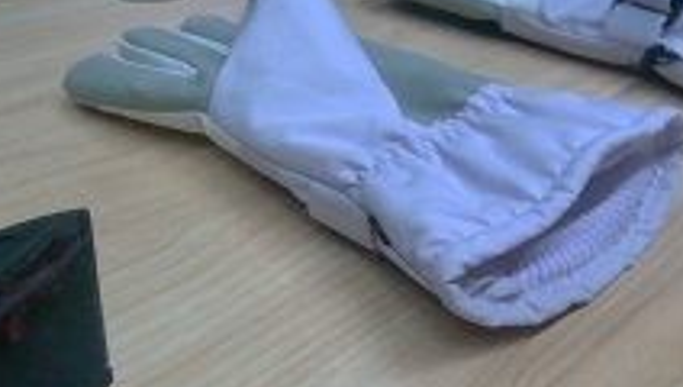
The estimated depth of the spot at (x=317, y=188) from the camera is 21.4 cm.
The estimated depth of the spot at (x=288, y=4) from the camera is 26.7 cm.
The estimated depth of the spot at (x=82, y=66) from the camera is 30.8 cm.
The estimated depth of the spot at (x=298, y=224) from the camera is 23.6 cm.
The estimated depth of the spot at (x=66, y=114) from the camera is 31.3 cm.
